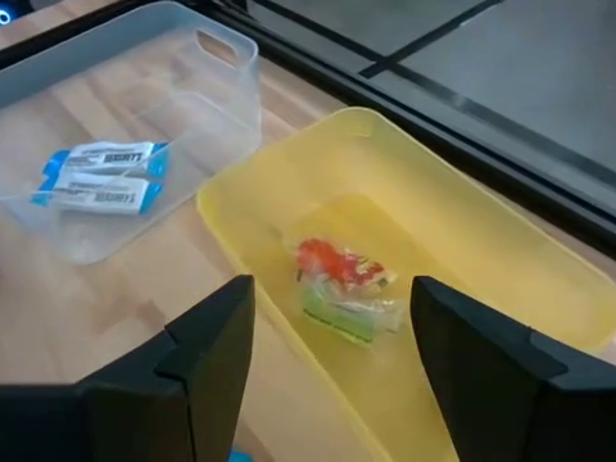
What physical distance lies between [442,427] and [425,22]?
218.9cm

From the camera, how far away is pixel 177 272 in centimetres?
27.6

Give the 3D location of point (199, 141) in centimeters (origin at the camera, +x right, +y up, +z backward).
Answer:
(-9.2, 7.5, -35.2)

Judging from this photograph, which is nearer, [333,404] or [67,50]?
[333,404]

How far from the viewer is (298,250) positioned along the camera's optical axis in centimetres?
26.1

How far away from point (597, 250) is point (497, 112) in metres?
1.543

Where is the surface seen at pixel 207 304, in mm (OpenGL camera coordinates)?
(-21, -15, -86)

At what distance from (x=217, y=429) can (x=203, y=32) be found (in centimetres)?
34.3

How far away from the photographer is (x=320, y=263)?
251 mm

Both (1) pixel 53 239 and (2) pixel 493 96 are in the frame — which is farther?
(2) pixel 493 96

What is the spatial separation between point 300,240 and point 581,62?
2040 mm

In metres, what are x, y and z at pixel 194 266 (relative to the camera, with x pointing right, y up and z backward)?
(-0.076, -0.023, -0.279)

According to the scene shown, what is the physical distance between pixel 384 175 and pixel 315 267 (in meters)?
0.083

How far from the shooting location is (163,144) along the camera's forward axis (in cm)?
34.1

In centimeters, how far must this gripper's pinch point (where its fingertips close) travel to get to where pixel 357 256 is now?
15.4

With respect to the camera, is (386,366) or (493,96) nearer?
(386,366)

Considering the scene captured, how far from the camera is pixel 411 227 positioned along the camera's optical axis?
0.921ft

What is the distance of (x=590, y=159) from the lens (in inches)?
57.18

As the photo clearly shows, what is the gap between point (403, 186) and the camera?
27.3cm

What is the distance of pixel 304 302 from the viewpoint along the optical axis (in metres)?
0.243

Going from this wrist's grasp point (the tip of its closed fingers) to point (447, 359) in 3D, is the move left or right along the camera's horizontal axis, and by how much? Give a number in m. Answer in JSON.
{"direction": "right", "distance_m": 0.020}

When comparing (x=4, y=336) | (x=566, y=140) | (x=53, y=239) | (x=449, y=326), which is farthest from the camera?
(x=566, y=140)

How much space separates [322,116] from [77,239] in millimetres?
217

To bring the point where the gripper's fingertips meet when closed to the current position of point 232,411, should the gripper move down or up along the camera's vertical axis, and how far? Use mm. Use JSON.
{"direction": "down", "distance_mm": 18}

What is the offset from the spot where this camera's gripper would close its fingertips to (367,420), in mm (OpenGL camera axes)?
(21, -79, -105)

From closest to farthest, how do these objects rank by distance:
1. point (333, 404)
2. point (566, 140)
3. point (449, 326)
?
point (449, 326) → point (333, 404) → point (566, 140)

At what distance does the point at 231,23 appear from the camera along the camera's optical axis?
444 mm
